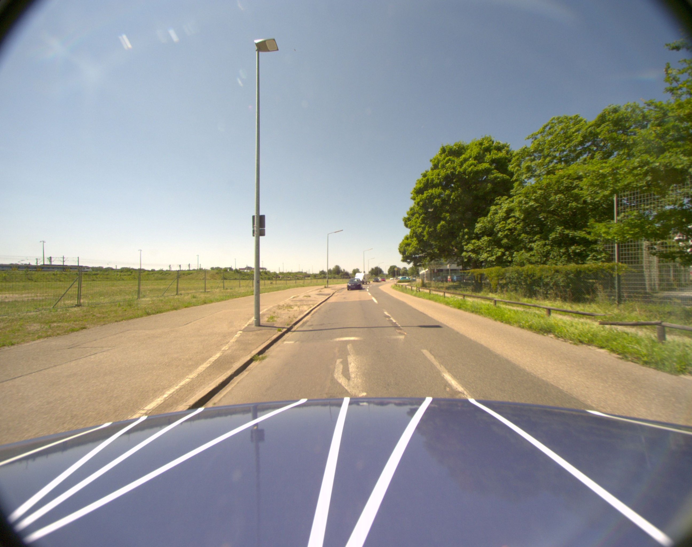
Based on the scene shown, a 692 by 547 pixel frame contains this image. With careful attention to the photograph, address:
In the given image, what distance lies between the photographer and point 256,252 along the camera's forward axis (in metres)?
7.28

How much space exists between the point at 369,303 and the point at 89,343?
11.4m

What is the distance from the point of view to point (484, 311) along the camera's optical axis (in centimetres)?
899

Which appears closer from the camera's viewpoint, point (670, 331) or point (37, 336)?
point (670, 331)

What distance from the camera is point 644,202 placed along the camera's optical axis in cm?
1242

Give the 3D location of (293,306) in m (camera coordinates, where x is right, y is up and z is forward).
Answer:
(-3.06, -1.72, 13.90)

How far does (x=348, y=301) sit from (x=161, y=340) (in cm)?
1154

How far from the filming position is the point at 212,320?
28.9 ft

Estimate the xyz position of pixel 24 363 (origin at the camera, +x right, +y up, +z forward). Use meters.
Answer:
(-6.08, -1.64, 4.57)

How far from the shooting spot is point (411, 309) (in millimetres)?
11178

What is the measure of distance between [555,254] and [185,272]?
2487 centimetres

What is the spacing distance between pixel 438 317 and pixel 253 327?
6469 millimetres

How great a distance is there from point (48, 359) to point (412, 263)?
29714 mm

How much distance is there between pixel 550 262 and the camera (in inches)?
528

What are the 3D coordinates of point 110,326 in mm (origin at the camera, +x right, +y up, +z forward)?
(-7413, -1566, 7597)

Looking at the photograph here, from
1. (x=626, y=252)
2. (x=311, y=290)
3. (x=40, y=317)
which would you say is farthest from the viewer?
(x=311, y=290)

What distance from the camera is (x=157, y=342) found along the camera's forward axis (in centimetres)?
604

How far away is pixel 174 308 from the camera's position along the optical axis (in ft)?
37.1

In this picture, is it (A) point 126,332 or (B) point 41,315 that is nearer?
(A) point 126,332

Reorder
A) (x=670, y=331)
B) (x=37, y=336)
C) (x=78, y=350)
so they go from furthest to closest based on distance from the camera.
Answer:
1. (x=37, y=336)
2. (x=670, y=331)
3. (x=78, y=350)

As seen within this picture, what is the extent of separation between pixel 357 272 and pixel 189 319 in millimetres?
46432

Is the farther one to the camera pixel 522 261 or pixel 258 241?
pixel 522 261

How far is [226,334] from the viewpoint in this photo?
22.8ft
